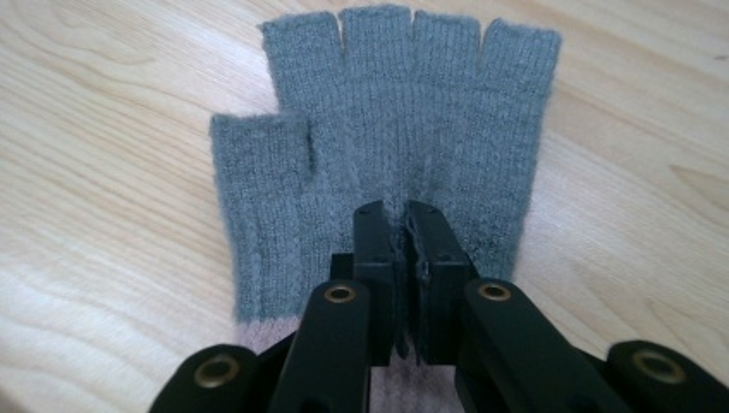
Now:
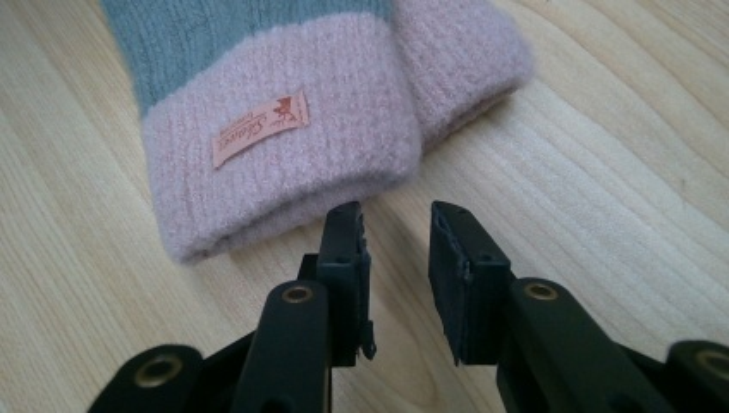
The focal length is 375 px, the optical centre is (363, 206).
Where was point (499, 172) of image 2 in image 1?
out of view
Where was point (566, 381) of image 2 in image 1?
on the gripper
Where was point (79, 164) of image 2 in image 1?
out of view
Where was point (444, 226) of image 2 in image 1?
on the gripper
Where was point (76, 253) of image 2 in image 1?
out of view
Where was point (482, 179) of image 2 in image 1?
out of view
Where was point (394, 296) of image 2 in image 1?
out of view
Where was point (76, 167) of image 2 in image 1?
out of view
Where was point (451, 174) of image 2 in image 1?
out of view
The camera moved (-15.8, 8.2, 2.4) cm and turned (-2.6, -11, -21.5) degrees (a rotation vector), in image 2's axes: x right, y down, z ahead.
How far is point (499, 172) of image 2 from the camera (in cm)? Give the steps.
Same point in image 1: out of view, so can't triangulate
Estimated depth ≈ 12.3 cm
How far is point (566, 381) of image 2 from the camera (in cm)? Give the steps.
Same point in image 1: it moves with the camera, so can't triangulate
Estimated depth ≈ 4.9 cm
